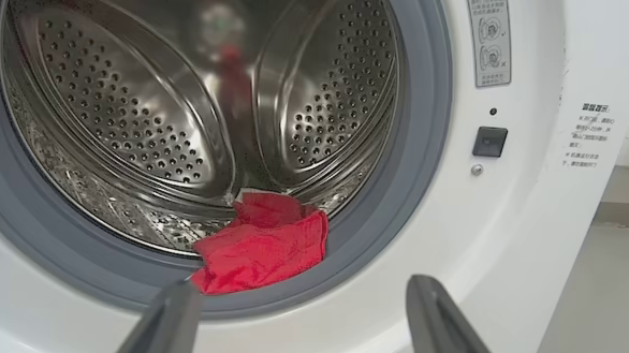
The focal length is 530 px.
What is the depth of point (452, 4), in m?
0.330
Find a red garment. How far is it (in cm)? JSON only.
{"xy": [263, 249], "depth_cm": 44.4}
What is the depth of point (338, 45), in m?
0.677
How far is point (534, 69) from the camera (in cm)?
35.6
